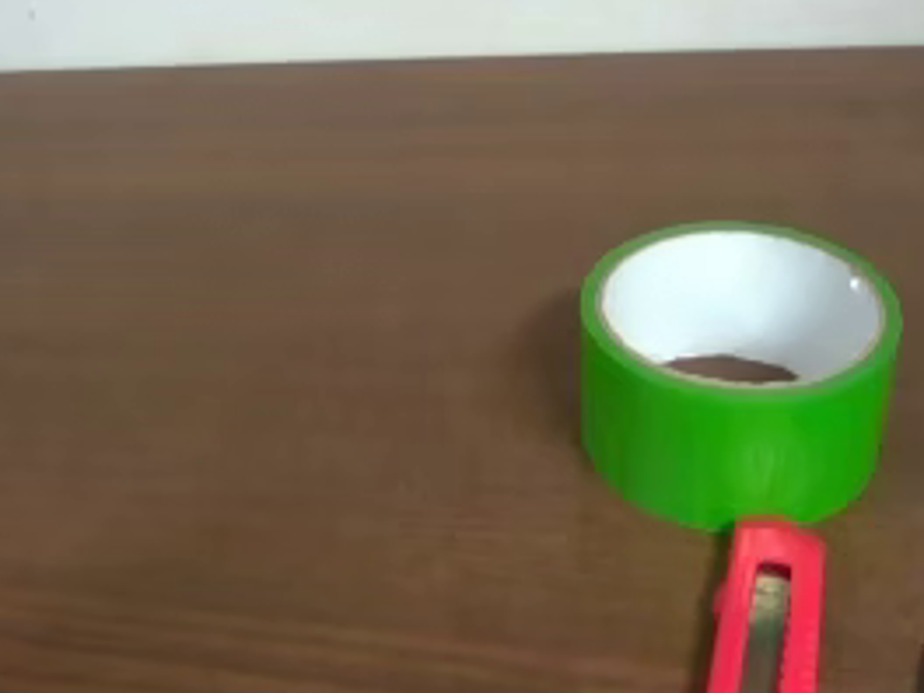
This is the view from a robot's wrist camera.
Does hugging the left side of the frame give more or less clearance from the tape roll near (722, 449) than hugging the right side?
=> more
To move the tape roll near (722, 449) farther from the frame's centre, would a left or right pan of the camera help?
=> left
